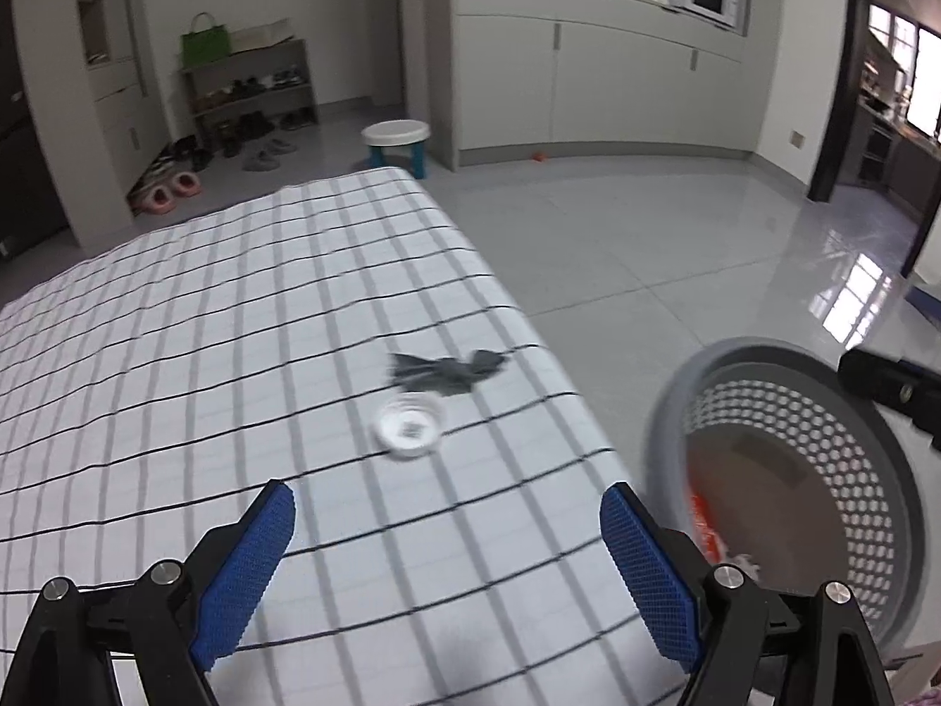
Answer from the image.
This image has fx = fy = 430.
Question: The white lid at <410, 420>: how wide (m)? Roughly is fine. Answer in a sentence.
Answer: The span of the white lid at <410, 420> from edge to edge is 0.04 meters.

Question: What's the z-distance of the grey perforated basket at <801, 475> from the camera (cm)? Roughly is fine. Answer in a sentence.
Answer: From the viewpoint of this photo, the grey perforated basket at <801, 475> is 30 centimeters away.

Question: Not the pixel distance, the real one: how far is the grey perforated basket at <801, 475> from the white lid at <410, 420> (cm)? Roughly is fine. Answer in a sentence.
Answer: In the real scene, the grey perforated basket at <801, 475> and the white lid at <410, 420> are separated by 37 centimeters, point to point.

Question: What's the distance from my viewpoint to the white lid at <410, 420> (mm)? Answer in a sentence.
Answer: The estimated depth of the white lid at <410, 420> from the camera is 262 millimeters.

